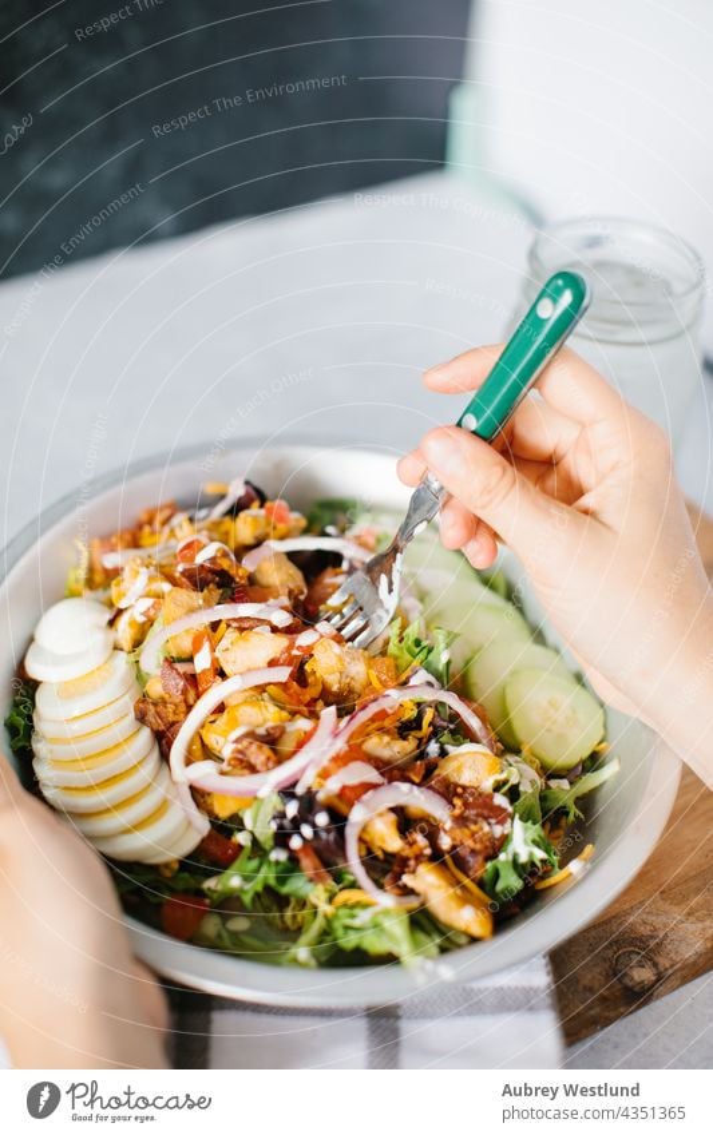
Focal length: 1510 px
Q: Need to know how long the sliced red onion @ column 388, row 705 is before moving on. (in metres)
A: 0.068 meters
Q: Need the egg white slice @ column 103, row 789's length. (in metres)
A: 0.044 meters
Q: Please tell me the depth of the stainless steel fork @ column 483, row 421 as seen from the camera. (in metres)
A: 0.579 meters
